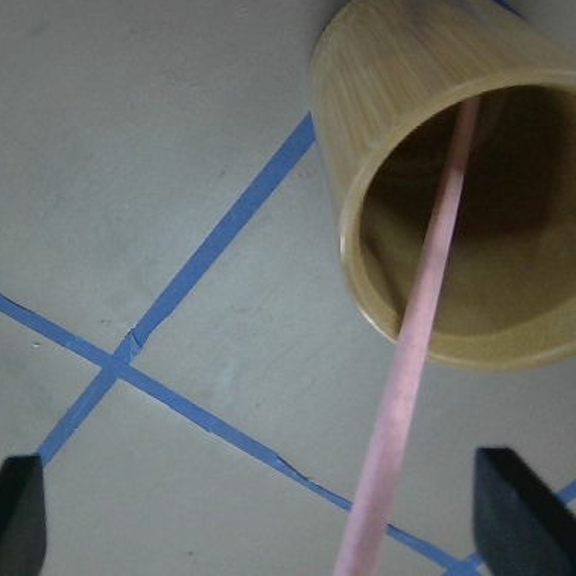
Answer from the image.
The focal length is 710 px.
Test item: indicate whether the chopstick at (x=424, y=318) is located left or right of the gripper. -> right
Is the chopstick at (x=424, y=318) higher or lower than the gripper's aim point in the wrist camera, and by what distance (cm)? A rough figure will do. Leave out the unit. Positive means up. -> +3
